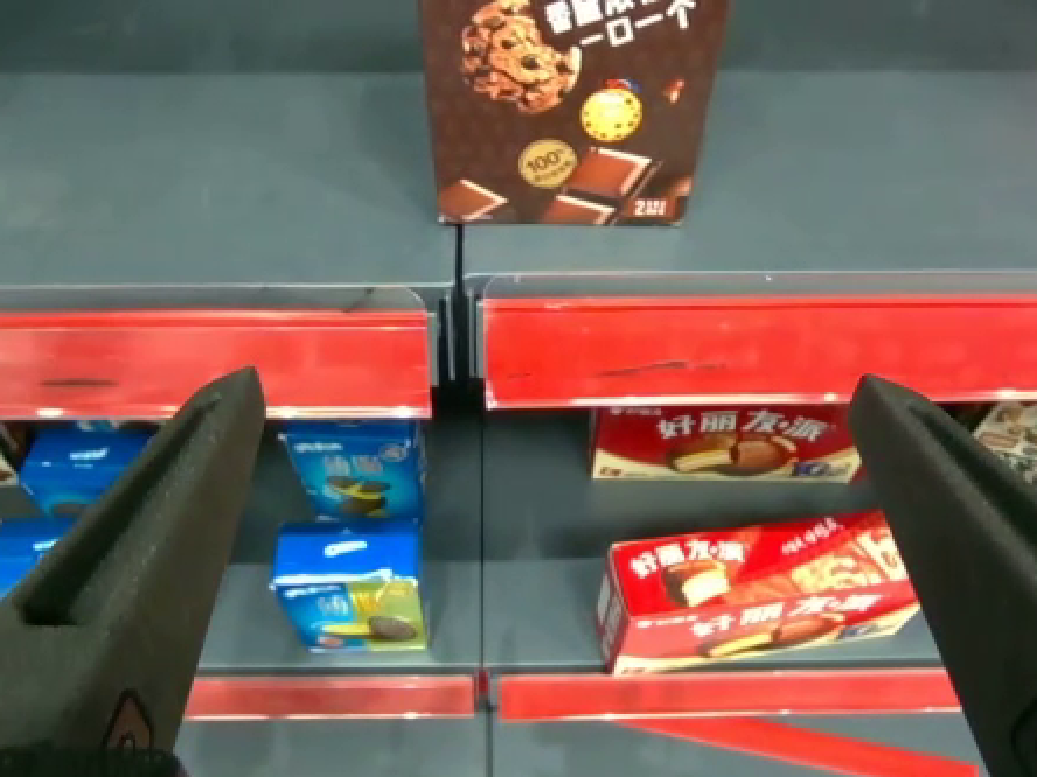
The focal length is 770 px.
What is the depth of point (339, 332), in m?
0.277
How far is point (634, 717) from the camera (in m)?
0.627
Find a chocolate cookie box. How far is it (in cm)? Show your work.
Position in the image: (568, 106)
Edge pixels: (430, 112), (706, 112)
Apparent size = 706 - 430 = 276 px
Physical size ~ 9.6 cm
Distance from the camera = focal length * physical size / apparent size = 770 * 9.6 / 276 = 26.8 cm
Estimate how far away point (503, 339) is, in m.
0.287
